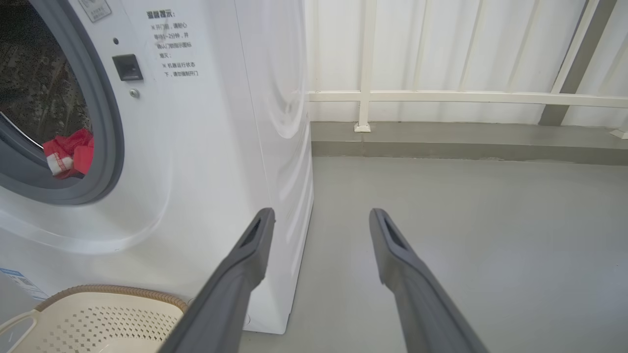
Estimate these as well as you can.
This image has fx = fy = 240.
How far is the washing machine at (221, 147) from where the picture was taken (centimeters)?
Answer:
approx. 22.8 cm
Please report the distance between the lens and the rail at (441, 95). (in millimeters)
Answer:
approx. 1033 mm
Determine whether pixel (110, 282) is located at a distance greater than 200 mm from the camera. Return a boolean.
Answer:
true
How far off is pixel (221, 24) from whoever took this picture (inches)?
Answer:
approx. 7.3 in
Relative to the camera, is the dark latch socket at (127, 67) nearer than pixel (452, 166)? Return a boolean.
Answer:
true
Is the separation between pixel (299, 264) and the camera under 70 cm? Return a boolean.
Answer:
true
